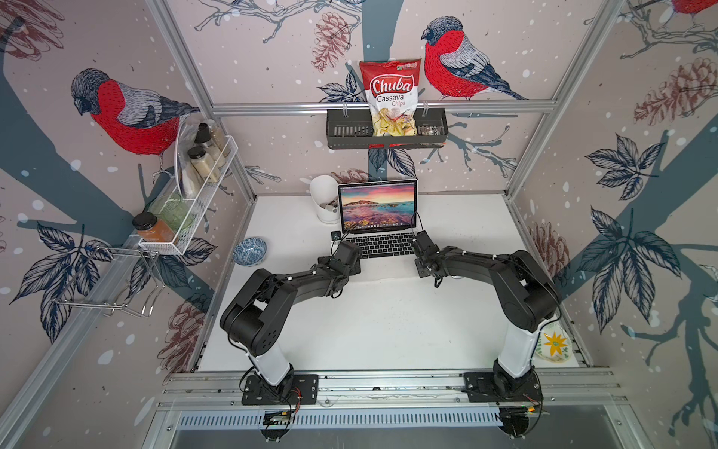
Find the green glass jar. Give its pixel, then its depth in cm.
(178, 215), 67.8 cm
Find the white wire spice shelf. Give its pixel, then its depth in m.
(203, 153), 0.761 m
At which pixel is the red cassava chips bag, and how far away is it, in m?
(393, 97), 0.840 m
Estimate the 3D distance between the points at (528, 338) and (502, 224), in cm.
67.6
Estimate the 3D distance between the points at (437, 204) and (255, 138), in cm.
80.7
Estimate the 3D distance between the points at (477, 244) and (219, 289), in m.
0.99
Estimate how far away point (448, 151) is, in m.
1.15
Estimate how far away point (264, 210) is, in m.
1.20
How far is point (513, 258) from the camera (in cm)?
55.6
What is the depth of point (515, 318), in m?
0.52
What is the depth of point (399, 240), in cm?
106.8
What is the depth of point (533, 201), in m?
1.13
